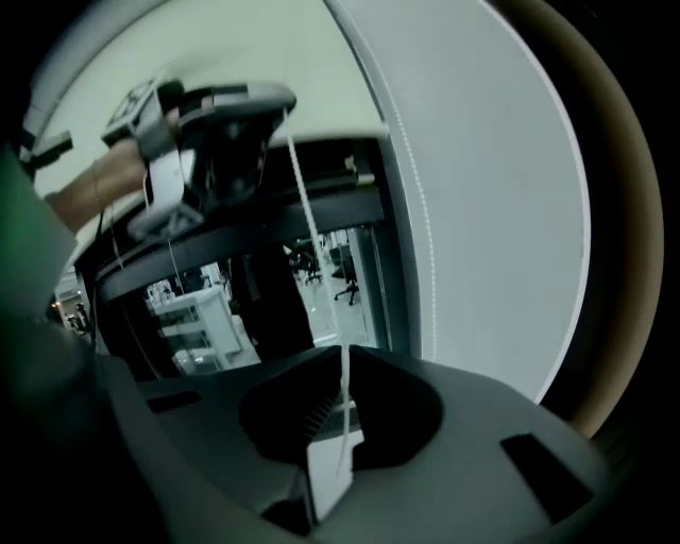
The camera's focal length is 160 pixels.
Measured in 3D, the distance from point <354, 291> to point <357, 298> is one hundred fifteen millimetres.
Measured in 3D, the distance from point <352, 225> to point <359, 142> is one hundred sixty-five millimetres.
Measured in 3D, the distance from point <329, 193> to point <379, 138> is one hundred thirty-nine millimetres.
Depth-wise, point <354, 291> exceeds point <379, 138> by two thousand one hundred twenty-four millimetres.
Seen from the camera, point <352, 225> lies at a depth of three hundred five millimetres.
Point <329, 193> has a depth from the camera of two hundred eighty-five millimetres.
